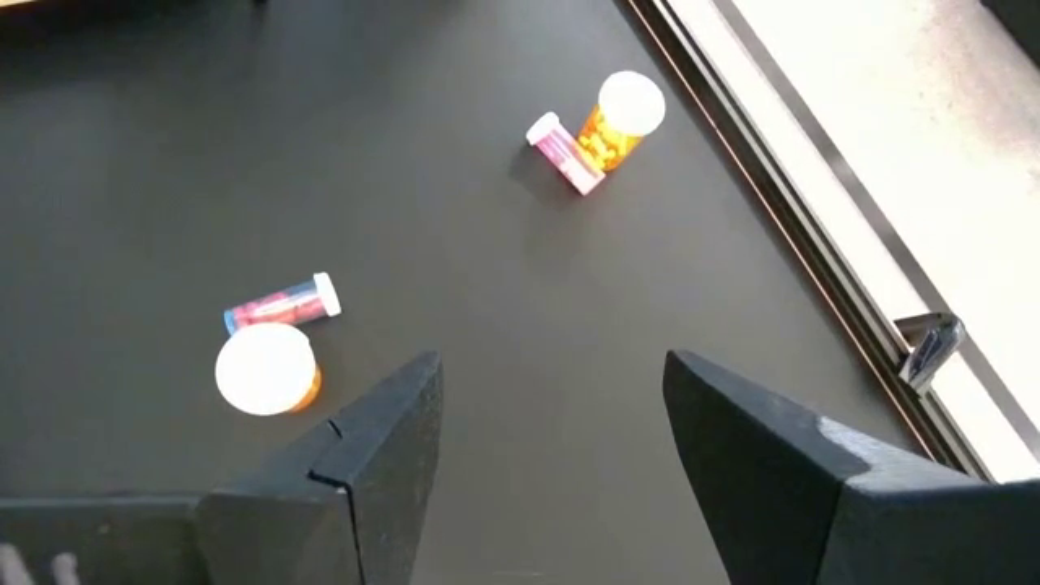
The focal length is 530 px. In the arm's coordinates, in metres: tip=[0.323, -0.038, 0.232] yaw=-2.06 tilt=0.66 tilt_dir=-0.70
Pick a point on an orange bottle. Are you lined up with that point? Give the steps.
Orange bottle: pixel (268, 371)
Where the gripper would land if lowered vertically: (472, 425)
Error right in the image ~ -0.108 m
Error up in the image ~ 0.023 m
Image right, in the arm's axes = (cos(yaw), sin(yaw)) = (cos(-2.06), sin(-2.06)) = (-0.470, -0.883)
Image up, in the arm's axes = (-sin(yaw), cos(yaw)) = (0.883, -0.470)
Move = error right * image right + error up * image up = -0.108 * (-0.470, -0.883) + 0.023 * (0.883, -0.470) = (0.071, 0.085) m
New position = tip + move = (0.323, -0.038) + (0.071, 0.085) = (0.394, 0.047) m
Length of the move = sqrt(0.071**2 + 0.085**2) = 0.111 m
Lined up (within 0.02 m)? 0.111 >= 0.02, so no
